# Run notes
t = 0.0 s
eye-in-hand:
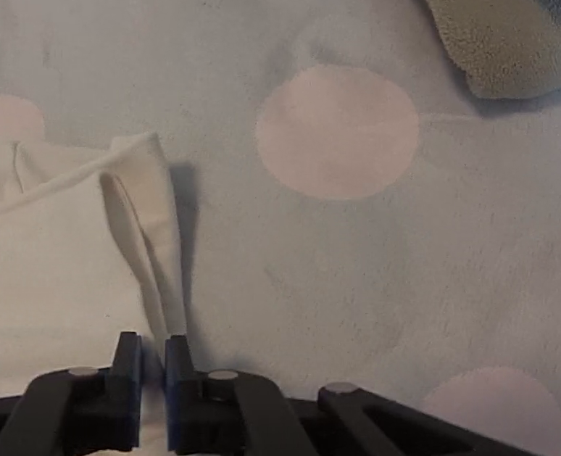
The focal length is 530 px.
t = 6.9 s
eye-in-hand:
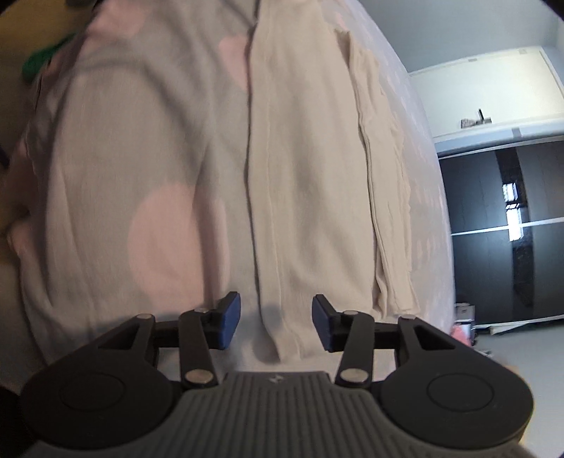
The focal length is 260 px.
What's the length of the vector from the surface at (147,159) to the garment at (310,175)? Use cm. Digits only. 14.4
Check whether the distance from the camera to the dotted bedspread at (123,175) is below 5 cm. No
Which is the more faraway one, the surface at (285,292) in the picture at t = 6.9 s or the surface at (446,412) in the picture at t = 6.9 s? surface at (285,292) in the picture at t = 6.9 s
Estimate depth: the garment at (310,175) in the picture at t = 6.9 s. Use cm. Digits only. 23.0
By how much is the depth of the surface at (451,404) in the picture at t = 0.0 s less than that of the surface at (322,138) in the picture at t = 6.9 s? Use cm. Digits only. 6.4
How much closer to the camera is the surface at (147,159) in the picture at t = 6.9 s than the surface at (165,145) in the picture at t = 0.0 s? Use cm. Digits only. 12.1
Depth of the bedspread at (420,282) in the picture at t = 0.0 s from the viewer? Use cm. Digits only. 21.2
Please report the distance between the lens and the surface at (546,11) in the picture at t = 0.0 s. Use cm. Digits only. 19.8
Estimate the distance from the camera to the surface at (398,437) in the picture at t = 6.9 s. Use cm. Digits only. 3.6
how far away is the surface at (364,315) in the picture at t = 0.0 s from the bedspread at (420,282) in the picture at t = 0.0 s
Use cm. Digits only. 2.6
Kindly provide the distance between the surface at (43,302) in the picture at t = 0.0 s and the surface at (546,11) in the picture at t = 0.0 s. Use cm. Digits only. 23.7
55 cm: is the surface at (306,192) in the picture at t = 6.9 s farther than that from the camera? No
